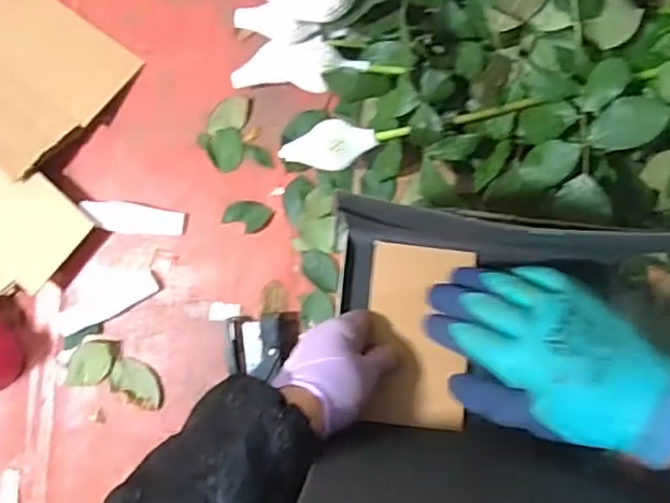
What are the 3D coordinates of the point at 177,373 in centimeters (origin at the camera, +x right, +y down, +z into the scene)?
(-13.4, 10.4, 53.0)

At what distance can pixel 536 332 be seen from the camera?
395mm

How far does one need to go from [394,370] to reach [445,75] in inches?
8.57

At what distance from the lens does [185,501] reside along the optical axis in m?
0.334

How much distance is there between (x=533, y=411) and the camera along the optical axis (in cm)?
40.2

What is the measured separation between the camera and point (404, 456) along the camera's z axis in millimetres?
468

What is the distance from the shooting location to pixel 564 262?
1.592ft

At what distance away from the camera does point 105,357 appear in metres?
0.532

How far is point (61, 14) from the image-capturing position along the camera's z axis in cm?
53.6

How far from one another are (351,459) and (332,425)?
0.081m

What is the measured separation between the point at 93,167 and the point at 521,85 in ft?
1.173

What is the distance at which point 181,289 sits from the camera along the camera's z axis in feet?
1.747

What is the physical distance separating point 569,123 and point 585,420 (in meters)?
0.194

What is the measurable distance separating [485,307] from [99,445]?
1.138 feet

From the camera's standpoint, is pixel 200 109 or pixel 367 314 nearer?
pixel 367 314

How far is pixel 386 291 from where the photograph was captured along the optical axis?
0.486m

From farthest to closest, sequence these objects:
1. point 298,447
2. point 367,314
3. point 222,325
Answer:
1. point 222,325
2. point 367,314
3. point 298,447

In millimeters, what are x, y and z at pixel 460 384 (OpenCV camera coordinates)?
(88, 93, 437)

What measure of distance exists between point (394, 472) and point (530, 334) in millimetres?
152

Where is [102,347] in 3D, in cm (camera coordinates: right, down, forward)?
(-19.9, 8.3, 53.2)

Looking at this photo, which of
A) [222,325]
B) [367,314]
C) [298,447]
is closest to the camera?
[298,447]

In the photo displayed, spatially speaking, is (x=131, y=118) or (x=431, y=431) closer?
(x=431, y=431)
